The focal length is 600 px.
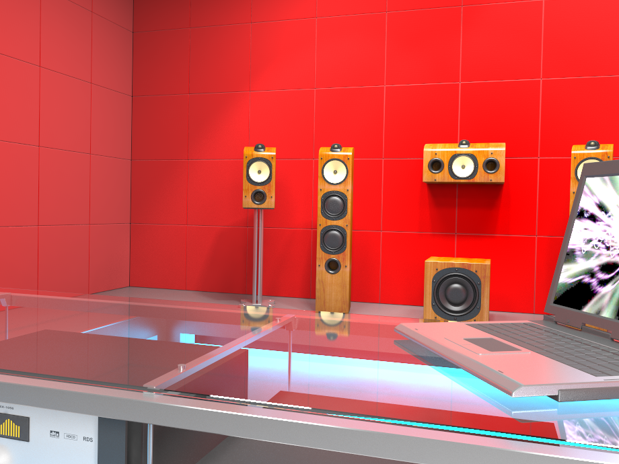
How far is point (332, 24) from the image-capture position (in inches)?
164

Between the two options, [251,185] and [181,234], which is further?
[181,234]

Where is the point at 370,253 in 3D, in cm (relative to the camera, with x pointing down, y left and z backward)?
(15, -42, -414)

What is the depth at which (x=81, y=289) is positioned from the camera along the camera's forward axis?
4166 millimetres

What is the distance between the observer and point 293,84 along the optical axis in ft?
14.0

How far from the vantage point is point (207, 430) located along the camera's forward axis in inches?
24.7

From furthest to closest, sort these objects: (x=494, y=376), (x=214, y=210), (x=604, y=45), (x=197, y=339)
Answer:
(x=214, y=210) > (x=604, y=45) > (x=197, y=339) > (x=494, y=376)

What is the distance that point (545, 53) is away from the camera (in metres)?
3.77

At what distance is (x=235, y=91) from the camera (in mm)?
4408

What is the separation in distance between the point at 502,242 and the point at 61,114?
119 inches

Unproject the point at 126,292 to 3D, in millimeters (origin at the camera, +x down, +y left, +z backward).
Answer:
(446, 1358, -4415)

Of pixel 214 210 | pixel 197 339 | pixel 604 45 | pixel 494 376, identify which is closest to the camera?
pixel 494 376

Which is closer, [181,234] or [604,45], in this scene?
[604,45]

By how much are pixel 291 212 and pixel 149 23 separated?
1878 mm

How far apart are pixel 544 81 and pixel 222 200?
236 centimetres

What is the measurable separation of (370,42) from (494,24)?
814 mm

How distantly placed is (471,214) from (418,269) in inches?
20.2

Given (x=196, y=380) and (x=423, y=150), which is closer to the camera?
(x=196, y=380)

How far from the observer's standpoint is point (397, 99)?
4057mm

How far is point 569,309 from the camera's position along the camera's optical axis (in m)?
0.95

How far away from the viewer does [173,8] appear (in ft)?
14.9

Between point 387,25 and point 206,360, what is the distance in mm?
3713

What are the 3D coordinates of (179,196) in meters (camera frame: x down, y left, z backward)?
(-0.27, 1.00, -4.57)
